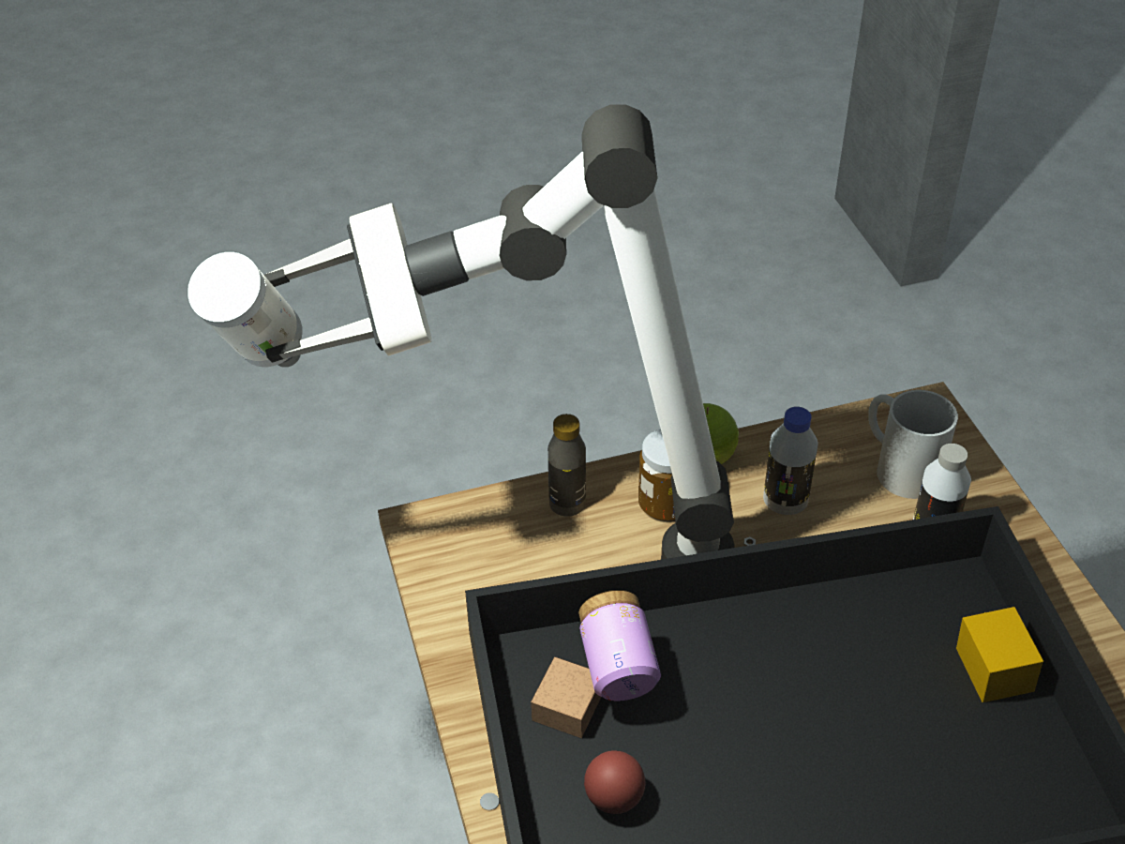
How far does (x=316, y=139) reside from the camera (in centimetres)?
352.0

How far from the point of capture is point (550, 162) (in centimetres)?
343.4

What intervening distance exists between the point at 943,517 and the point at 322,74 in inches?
103.67

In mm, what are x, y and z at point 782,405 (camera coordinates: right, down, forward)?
(440, -33, 2818)

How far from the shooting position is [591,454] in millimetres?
2728

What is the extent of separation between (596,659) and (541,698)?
75 mm

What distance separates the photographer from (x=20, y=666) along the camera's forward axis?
2.389 m

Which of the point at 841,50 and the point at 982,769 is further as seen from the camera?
the point at 841,50

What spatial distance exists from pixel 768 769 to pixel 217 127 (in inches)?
104.04

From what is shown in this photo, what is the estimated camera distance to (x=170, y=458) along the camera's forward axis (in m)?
2.735

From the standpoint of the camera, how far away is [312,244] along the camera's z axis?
3.214 m

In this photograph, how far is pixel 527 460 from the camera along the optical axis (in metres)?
2.718

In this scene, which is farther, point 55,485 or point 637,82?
point 637,82

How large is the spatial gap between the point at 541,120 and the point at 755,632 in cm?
227.5

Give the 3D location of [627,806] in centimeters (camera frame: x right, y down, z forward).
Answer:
(6.3, 36.9, 135.5)

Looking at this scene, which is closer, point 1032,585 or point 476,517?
point 1032,585

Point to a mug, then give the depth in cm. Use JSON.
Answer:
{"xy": [907, 445], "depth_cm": 162.6}

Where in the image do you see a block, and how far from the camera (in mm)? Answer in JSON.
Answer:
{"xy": [998, 655], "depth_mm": 1446}

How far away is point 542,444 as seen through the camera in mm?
2750
